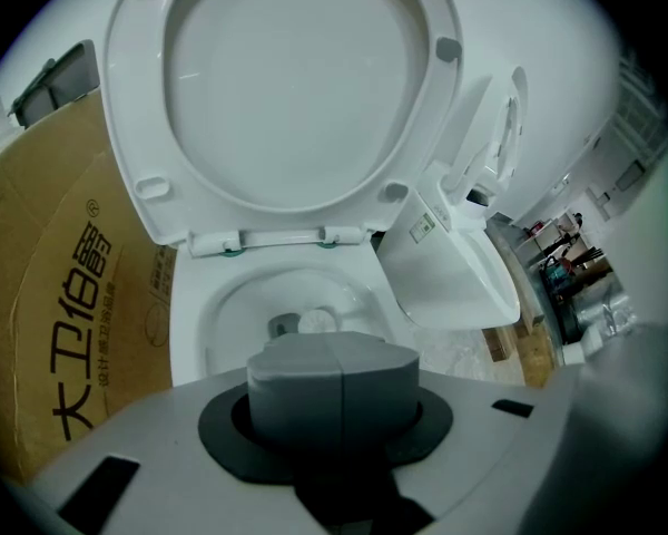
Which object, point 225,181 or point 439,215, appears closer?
point 225,181

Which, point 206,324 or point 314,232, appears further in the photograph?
point 314,232

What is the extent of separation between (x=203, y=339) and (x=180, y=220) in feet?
0.505

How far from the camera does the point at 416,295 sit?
667 millimetres

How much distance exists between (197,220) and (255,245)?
0.300 feet

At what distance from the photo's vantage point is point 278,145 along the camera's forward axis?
0.488 feet

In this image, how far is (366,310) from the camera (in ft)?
0.993

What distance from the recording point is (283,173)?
6.84 inches

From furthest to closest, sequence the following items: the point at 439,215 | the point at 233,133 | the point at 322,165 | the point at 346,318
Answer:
the point at 439,215, the point at 346,318, the point at 322,165, the point at 233,133

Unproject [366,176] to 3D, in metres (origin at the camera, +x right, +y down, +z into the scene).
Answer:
(0.044, -0.120, 0.207)

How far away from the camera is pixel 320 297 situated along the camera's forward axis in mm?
353

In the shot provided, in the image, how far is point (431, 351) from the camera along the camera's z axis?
27.37 inches

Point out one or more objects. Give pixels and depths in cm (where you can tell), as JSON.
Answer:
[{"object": "drain", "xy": [302, 321]}, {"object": "bowl", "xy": [247, 304], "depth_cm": 29.2}]

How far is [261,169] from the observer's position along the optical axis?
0.161m

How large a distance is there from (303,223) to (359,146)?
12.9cm

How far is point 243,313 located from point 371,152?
335 millimetres

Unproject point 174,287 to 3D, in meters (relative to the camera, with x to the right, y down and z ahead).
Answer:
(-0.228, 0.026, 0.182)

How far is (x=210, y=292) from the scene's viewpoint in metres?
0.201
